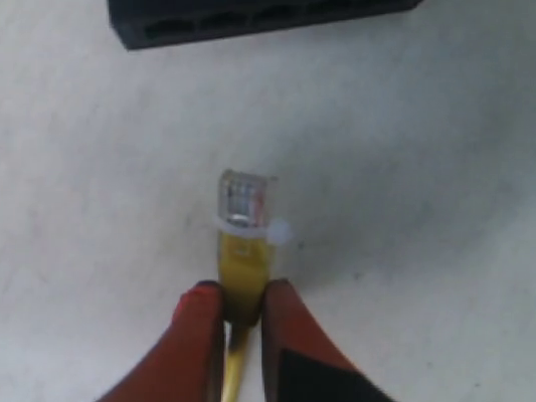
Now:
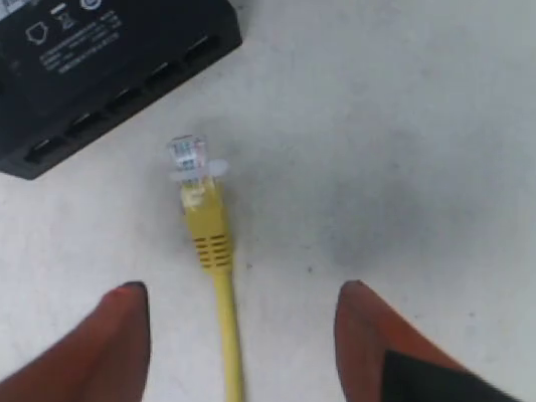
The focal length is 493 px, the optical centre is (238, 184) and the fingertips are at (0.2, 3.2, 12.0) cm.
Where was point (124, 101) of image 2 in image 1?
[273, 13]
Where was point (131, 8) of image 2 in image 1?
out of view
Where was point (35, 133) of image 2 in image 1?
[178, 11]
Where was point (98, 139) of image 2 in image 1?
[218, 39]
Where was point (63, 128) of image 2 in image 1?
[205, 16]
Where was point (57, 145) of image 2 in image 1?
[183, 29]
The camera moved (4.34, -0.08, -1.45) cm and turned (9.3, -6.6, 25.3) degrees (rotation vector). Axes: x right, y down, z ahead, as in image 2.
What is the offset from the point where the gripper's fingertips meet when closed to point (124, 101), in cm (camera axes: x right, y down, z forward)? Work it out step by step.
Match in image 1: (273, 13)
Lens distortion: small
Without the rotation = (273, 13) rotated by (-9.3, 6.6, -25.3) degrees = (269, 85)
Parallax in x = 269 − 124 = 145 px
Pixels from centre = 269 − 238 = 31 px
Depth = (focal length × move right − pixels from centre × move ahead) / parallax = (493 × 4.34 − 31 × (-1.45)) / 145 = (2139.62 − (-44.95)) / 145 = 2184.57 / 145 = 15.1 cm
Right of the camera = (x − centre x) × depth / focal length = (124 − 238) × 15.1 / 493 = -3.5 cm
Down from the camera = (y − centre y) × depth / focal length = (101 − 184) × 15.1 / 493 = -2.5 cm
Offset = (right, down, depth) − fingertips = (-3.5, -2.5, 15.1) − (0.2, 3.2, 12.0) = (-3.7, -5.7, 3.1) cm
Would the fingertips close on that exact spot? no
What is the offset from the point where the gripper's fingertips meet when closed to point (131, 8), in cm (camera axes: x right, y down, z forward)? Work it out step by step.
Match in image 1: out of view, so can't triangulate
Depth ≈ 14.1 cm
Right of the camera = (x − centre x) × depth / focal length = (131 − 238) × 14.1 / 493 = -3.1 cm
Down from the camera = (y − centre y) × depth / focal length = (8 − 184) × 14.1 / 493 = -5.0 cm
Offset = (right, down, depth) − fingertips = (-3.1, -5.0, 14.1) − (0.2, 3.2, 12.0) = (-3.3, -8.2, 2.1) cm
Would the fingertips close on that exact spot? no
